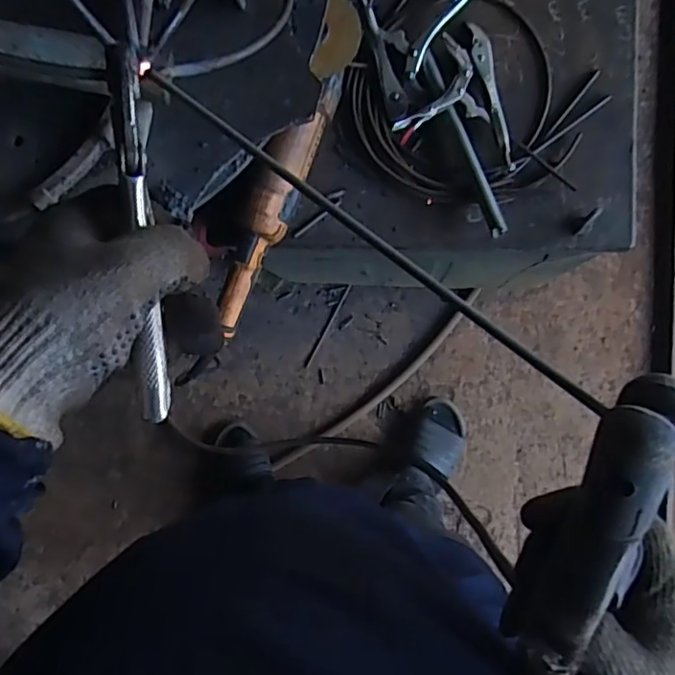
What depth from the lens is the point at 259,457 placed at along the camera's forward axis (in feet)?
3.98

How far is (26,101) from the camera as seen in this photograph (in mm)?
416

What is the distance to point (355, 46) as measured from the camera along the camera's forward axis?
2.144 ft

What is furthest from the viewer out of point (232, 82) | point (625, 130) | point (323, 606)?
point (625, 130)

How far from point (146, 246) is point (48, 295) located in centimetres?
4.4

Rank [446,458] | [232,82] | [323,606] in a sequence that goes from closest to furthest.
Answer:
[323,606] → [232,82] → [446,458]

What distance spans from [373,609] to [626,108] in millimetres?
660

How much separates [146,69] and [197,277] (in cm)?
10.0

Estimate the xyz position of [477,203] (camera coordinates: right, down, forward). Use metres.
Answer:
(0.162, -0.154, 0.703)

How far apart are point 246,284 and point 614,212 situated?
1.377 ft

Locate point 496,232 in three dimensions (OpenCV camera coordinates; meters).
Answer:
(0.176, -0.116, 0.678)

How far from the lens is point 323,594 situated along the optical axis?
266 millimetres

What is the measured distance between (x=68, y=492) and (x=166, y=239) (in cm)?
116.5

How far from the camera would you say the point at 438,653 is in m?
0.25

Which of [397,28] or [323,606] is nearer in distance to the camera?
[323,606]

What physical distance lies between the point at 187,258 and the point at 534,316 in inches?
41.37

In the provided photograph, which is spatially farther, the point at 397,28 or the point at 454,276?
the point at 454,276

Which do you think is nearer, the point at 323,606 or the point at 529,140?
the point at 323,606

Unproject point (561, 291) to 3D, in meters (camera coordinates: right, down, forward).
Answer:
(0.447, -0.091, 1.221)

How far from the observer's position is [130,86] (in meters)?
0.28

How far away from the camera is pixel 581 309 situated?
1.22 m

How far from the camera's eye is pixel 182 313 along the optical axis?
13.06 inches

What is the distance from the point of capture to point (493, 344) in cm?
121.2
